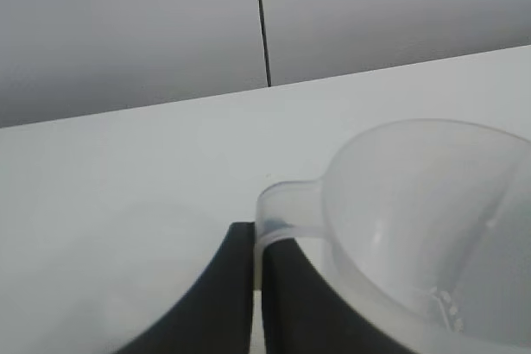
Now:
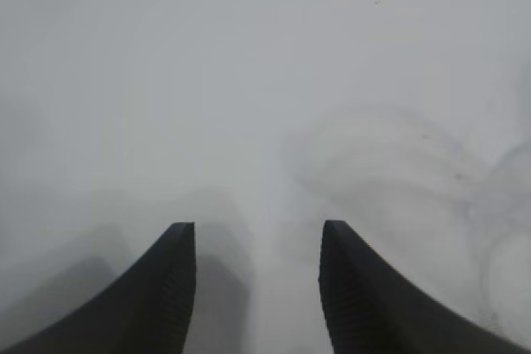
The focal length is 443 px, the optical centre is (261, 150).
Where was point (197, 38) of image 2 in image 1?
[121, 262]
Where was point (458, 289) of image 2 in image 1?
out of view
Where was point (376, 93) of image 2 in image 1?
hidden
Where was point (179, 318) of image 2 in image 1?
on the gripper
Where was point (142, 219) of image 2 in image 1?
out of view
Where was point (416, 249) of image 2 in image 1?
out of view
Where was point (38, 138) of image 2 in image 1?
out of view
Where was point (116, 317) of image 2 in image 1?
on the gripper
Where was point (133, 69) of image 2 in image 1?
[68, 312]
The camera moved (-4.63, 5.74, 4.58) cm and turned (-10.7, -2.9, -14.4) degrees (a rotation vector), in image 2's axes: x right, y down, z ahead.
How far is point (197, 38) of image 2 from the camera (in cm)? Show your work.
Same point in image 1: (121, 262)
Lens distortion: small
Without the rotation = (121, 262) rotated by (10.7, 2.9, 14.4) degrees = (136, 143)
Disparity in y = 143 − 38 = 105 px
Pixels from centre = 143 − 150 = -7 px
Depth = (focal length × move down − pixels from centre × move ahead) ÷ disparity = (443 × 5.74 − (-7) × 4.58) ÷ 105 = (2542.82 − (-32.06)) ÷ 105 = 2574.88 ÷ 105 = 24.5 cm
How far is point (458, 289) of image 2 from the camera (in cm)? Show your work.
Same point in image 1: out of view, so can't triangulate
Depth ≈ 16.5 cm
